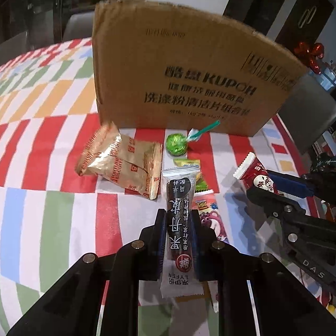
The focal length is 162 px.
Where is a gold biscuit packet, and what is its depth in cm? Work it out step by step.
Pixel: (124, 163)
Edges: (115, 184), (131, 137)
Size in the image = √((131 − 115)² + (184 − 137)²) = 50 px
Actual size ≈ 4.6 cm
Distance from the camera = focal length × actual size / size in the image = 162 × 4.6 / 50 = 14.9 cm
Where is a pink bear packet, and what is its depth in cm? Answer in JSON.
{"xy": [210, 218], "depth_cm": 15.4}
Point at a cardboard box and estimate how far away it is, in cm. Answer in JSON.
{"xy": [179, 68], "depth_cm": 12.5}
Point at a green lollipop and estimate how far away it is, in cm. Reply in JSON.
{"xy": [177, 144], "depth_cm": 17.6}
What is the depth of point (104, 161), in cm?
13.2
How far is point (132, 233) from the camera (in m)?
0.140
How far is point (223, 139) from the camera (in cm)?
22.6
